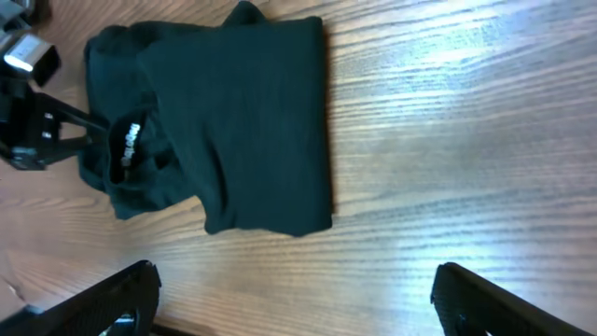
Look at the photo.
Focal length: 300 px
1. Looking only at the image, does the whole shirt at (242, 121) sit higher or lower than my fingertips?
higher
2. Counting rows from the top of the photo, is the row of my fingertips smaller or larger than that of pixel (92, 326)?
smaller
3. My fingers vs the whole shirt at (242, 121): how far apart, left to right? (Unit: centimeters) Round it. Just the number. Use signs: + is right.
-5
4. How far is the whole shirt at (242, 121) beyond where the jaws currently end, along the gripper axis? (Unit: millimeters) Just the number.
196
